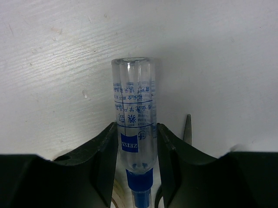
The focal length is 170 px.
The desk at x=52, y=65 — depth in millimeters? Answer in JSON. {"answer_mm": 135}
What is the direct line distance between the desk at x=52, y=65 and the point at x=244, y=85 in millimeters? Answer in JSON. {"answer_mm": 168}
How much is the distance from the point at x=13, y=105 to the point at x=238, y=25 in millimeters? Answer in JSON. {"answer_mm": 199}
